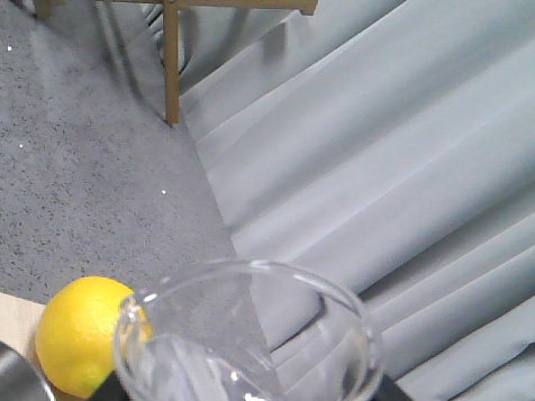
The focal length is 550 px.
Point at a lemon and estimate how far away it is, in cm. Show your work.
Location: (76, 326)
Edges: (63, 391), (93, 276)
Span in pixels = √((93 − 63)² + (391 − 276)²) = 119 px
Real span ≈ 7.0 cm
Distance = focal length × real span ÷ span in pixels = 550 × 7.0 ÷ 119 = 32.4 cm
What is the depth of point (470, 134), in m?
0.63
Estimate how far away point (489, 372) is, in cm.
52.4
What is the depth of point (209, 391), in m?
0.12
